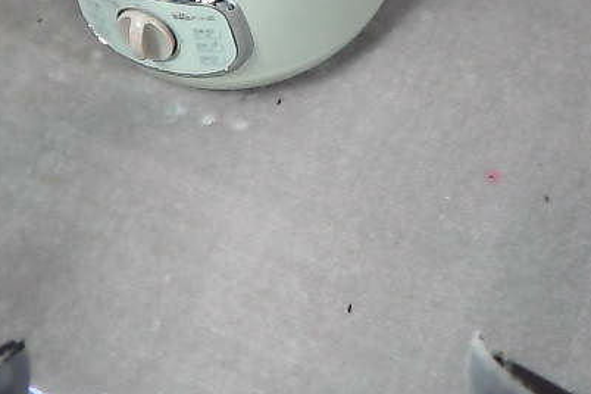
which direction does the knob need to be dragged to reach the pot at pixel (x=246, y=15), right or left?
A: left
B: right
Answer: B: right
After the gripper moves 23 cm in its pointing direction, are the fingertips beyond the point level with the pot at pixel (x=246, y=15)?
A: Yes
B: No
Answer: B: No
